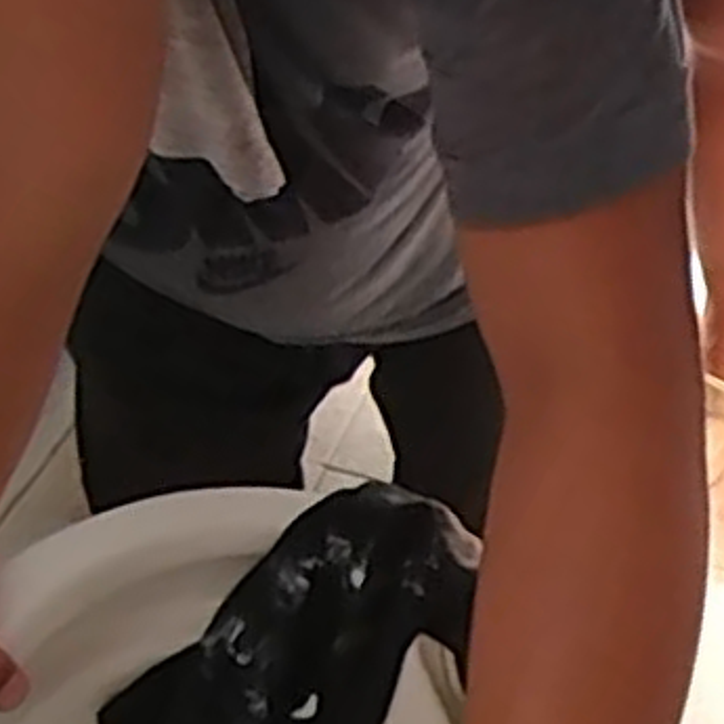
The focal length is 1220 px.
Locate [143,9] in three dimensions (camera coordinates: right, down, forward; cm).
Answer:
(-4.8, -7.8, 26.8)

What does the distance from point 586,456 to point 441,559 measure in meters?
0.157

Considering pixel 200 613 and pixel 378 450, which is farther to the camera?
pixel 378 450

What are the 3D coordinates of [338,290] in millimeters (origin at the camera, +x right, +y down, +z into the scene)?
(-14, -43, 735)

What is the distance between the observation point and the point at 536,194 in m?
0.430

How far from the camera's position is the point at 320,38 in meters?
0.536

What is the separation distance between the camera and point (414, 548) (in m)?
0.589

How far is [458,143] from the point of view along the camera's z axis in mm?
447

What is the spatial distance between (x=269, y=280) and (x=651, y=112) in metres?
0.326

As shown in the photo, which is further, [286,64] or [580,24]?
[286,64]

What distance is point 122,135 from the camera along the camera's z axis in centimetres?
28.8

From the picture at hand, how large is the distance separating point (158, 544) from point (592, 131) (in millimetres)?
299

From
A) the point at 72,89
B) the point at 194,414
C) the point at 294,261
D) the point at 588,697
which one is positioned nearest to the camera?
the point at 72,89

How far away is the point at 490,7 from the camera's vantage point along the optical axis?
427 mm

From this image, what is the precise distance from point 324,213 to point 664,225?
0.248m

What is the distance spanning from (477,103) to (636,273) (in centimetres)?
8.4

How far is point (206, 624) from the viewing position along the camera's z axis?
2.010 ft

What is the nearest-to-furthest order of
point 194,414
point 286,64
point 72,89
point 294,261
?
point 72,89 < point 286,64 < point 294,261 < point 194,414

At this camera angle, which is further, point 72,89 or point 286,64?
point 286,64

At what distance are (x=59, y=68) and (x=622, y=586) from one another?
0.864ft

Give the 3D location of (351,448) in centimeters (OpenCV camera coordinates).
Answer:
(-1.0, 8.1, 115.5)

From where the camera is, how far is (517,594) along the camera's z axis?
0.426 metres

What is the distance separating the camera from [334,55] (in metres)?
0.547
